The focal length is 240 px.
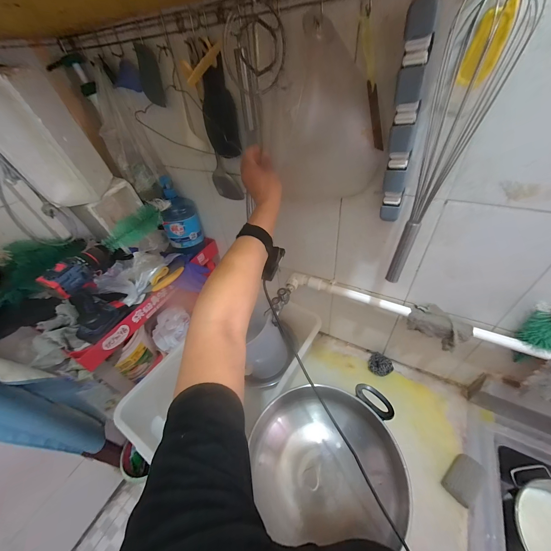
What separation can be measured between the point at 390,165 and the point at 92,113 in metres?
0.901

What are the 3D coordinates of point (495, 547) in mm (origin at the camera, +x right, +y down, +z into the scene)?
(500, 617, 553)

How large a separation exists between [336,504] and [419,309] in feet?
1.626

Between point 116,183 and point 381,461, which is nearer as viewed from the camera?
point 381,461

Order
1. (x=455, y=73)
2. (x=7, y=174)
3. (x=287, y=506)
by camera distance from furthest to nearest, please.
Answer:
(x=7, y=174), (x=287, y=506), (x=455, y=73)

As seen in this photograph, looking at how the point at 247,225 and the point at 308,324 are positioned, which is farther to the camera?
the point at 308,324

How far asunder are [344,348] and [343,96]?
2.469 ft

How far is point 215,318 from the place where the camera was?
312mm

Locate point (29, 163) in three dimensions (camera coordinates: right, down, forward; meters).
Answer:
(-0.601, -0.272, 0.594)

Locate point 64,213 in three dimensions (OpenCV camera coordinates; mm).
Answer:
(-626, -183, 721)

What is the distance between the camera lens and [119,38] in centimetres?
56.9

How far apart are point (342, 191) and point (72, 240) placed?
2.626 ft

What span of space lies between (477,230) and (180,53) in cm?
70.4

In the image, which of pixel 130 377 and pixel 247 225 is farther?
pixel 130 377

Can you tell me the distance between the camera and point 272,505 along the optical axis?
1.810 feet

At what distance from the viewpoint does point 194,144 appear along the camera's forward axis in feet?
2.086

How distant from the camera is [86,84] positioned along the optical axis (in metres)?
0.651

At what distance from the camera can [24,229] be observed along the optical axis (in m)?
0.700

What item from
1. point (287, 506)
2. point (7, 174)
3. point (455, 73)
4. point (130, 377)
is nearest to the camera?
point (455, 73)

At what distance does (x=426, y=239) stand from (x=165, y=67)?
69.6 cm

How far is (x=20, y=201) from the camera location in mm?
665

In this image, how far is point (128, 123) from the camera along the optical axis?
0.673 m

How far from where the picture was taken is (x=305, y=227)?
0.667 meters
